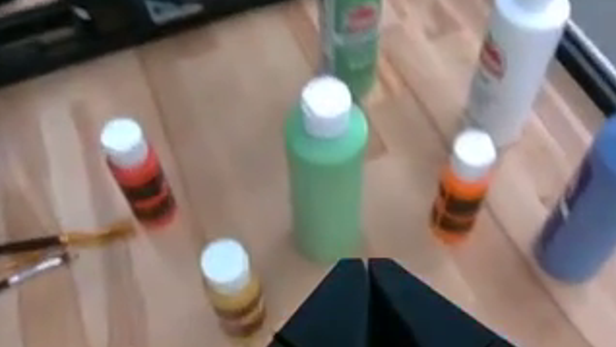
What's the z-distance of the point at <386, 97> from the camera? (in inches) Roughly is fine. 22 in
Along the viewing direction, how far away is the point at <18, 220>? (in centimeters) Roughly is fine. 50 cm
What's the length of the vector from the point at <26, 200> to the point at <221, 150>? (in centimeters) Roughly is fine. 16 cm
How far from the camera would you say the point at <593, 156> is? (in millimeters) 362 mm
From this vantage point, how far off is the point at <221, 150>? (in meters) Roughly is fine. 0.53 m
